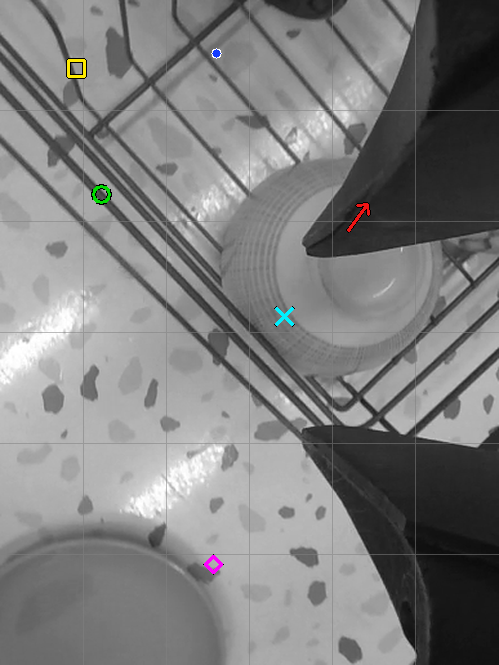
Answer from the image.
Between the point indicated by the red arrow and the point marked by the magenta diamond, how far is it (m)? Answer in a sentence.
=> Taking depth into account, the point marked by the magenta diamond and the point indicated by the red arrow are 0.265 metres apart.
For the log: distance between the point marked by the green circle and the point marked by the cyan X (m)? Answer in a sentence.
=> The real-world distance between the point marked by the green circle and the point marked by the cyan X is approximately 0.124 metres.
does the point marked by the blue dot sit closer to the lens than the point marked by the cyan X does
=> No.
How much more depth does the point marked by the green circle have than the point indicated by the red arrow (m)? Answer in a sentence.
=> Behind the point indicated by the red arrow, at a greater camera distance, sits the point marked by the green circle, by 0.179 metres.
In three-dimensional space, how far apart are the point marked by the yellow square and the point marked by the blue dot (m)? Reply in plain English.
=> Straight-line distance, the point marked by the yellow square to the point marked by the blue dot: 0.074 metres.
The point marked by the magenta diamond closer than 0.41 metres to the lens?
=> Yes.
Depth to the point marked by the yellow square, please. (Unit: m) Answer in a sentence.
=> The depth of the point marked by the yellow square is 0.265 metres.
